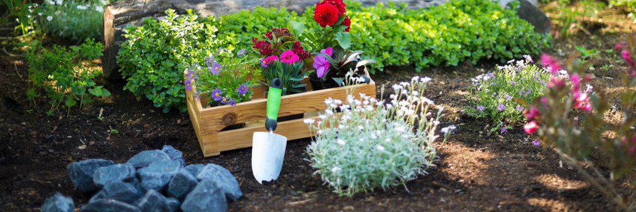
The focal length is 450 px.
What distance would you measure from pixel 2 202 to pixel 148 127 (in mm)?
1116

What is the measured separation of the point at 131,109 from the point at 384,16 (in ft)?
7.85

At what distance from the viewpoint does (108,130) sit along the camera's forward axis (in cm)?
309

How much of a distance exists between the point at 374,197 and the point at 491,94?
1388 millimetres

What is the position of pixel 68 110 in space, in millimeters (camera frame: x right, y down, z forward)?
(-1734, 31, 3139)

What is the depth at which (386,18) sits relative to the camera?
4300 mm

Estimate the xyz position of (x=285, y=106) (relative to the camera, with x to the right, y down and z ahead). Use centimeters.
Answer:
(-20, 0, 275)

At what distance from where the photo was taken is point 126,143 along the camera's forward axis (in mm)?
2937

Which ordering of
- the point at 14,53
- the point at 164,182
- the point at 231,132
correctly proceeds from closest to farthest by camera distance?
the point at 164,182
the point at 231,132
the point at 14,53

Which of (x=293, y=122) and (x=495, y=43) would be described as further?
(x=495, y=43)

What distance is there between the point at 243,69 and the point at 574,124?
219cm

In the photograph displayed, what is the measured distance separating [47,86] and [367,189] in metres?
2.36

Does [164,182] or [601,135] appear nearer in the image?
[164,182]

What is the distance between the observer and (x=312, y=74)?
2964mm

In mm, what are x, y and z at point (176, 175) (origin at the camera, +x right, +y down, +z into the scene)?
(-662, 325, 2107)

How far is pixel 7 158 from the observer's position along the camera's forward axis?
8.35ft

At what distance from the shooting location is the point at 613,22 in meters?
5.25

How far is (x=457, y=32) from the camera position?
405 cm

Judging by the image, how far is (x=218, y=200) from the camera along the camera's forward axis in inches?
81.0

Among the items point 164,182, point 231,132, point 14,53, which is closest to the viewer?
point 164,182

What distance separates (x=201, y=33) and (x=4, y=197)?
1.72m

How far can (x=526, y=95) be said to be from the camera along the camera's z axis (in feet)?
9.48

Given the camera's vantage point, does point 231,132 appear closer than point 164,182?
No
